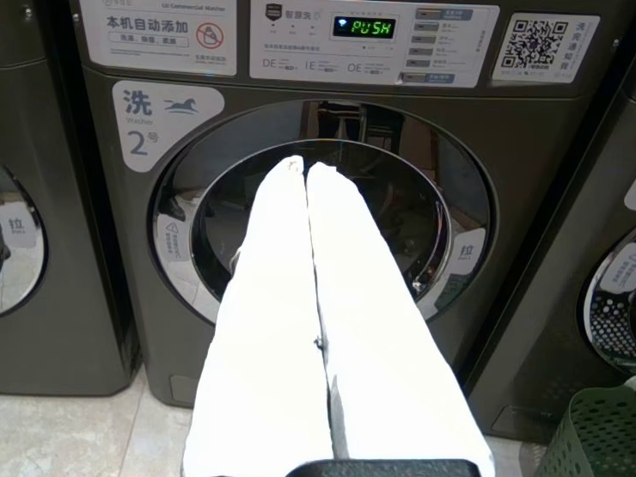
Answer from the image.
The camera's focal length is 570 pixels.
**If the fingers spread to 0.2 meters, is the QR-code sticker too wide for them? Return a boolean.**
false

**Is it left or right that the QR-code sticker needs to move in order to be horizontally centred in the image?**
left

